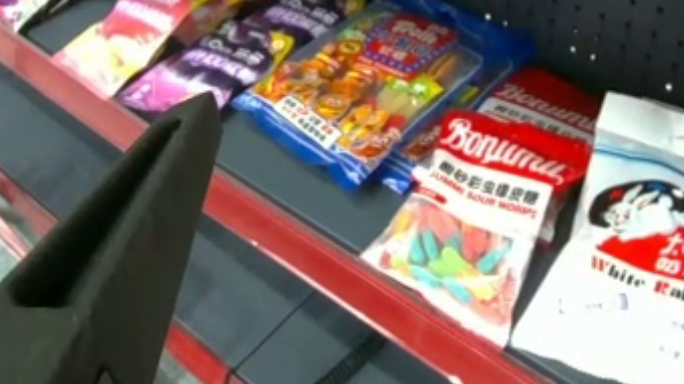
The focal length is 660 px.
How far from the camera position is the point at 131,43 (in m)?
0.72

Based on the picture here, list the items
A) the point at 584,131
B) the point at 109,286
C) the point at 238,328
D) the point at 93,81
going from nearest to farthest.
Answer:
the point at 109,286, the point at 584,131, the point at 93,81, the point at 238,328

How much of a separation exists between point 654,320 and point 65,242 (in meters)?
0.42

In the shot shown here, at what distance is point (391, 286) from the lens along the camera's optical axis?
51.0 centimetres

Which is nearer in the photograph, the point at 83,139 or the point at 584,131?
the point at 584,131

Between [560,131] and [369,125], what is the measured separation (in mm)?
168

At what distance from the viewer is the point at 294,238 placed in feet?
1.83

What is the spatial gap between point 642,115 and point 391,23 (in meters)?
0.27

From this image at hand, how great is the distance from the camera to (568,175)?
0.49m

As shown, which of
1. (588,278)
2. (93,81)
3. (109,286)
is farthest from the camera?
(93,81)

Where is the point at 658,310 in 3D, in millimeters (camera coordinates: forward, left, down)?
(431, -215, 81)

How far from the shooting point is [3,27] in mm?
784

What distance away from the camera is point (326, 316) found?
94.2 centimetres

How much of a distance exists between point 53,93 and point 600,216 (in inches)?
22.72

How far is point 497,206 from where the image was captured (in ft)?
1.62

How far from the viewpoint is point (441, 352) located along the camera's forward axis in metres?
0.49

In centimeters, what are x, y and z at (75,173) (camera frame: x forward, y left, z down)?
(113.8, 42.3, -3.1)

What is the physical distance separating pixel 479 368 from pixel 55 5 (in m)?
0.64

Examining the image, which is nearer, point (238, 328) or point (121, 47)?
point (121, 47)

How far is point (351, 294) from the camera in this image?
53.5 cm

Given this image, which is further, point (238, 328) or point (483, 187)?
point (238, 328)

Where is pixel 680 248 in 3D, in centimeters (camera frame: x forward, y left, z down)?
(44.4, -23.9, 4.0)

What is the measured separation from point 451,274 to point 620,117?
0.18 metres
